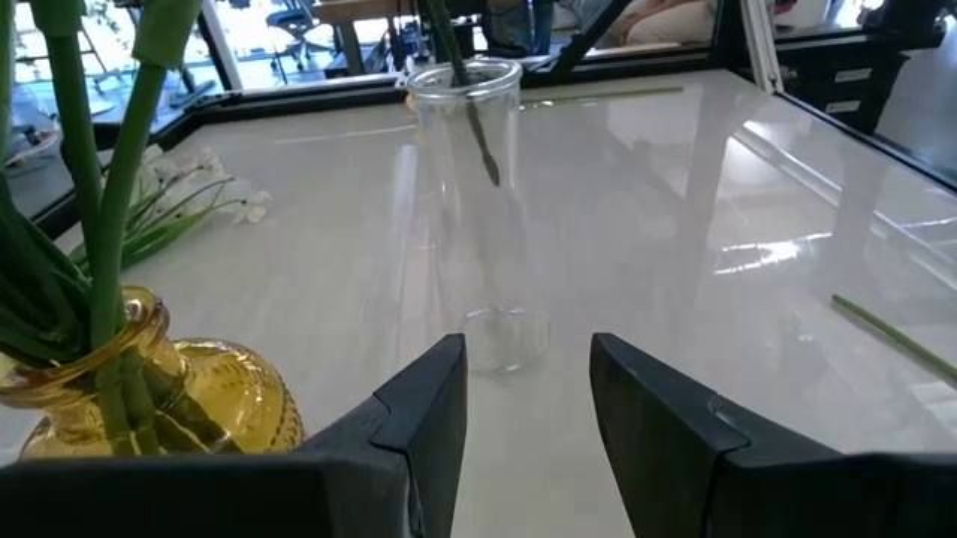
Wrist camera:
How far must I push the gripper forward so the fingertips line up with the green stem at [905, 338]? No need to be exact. 0.12 m
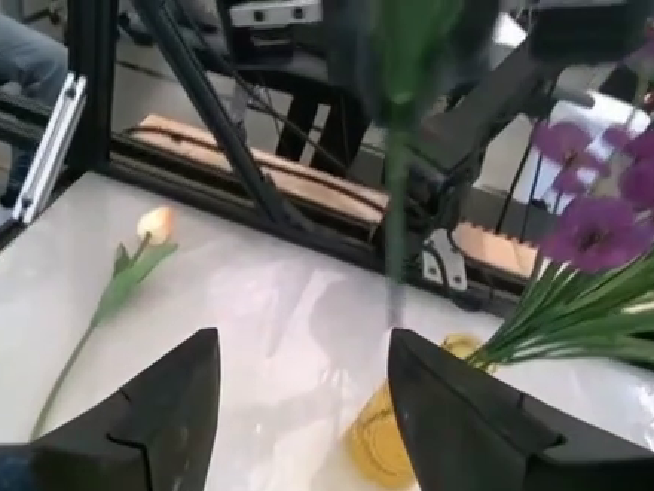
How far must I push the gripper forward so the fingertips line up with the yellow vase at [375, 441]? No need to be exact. 0.19 m
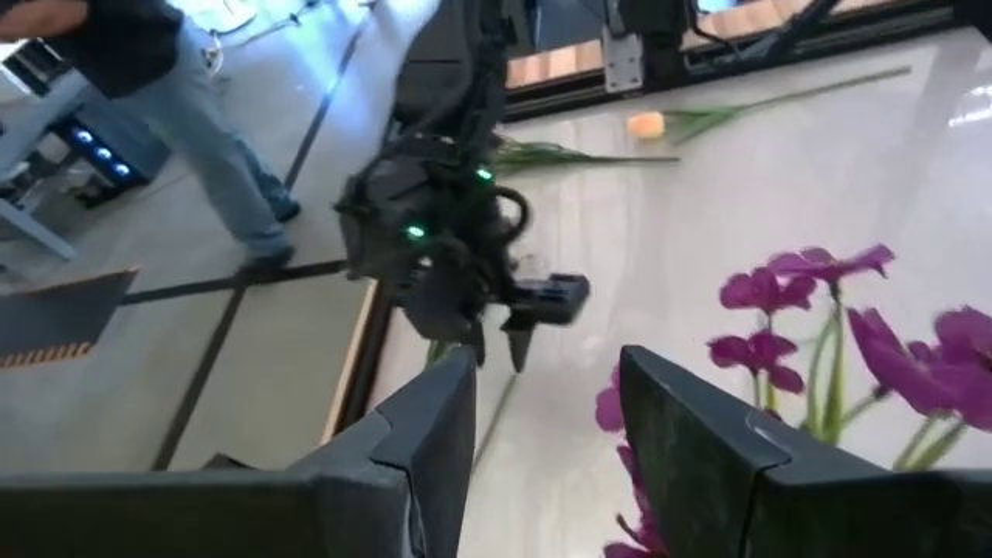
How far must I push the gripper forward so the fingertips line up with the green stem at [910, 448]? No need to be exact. 0.22 m
